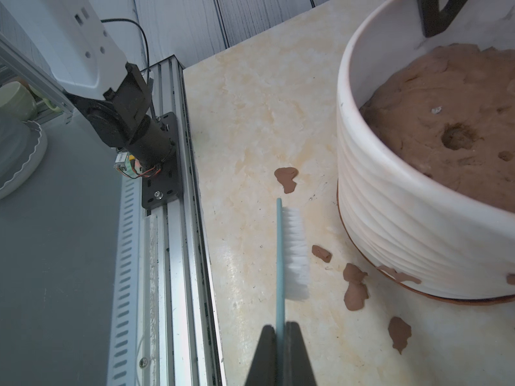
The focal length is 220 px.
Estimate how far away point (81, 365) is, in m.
0.273
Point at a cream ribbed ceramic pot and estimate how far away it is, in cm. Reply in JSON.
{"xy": [421, 229], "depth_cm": 11.8}
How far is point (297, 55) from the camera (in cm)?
43.6
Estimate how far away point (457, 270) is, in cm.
12.9
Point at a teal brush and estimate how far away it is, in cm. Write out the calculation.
Pixel: (292, 259)
Edge pixels: (276, 291), (308, 291)
Size in pixels = 308 - 276 = 32 px
Real size ~ 1.5 cm
Distance from the camera = focal length * real size / size in pixels = 220 * 1.5 / 32 = 10.3 cm
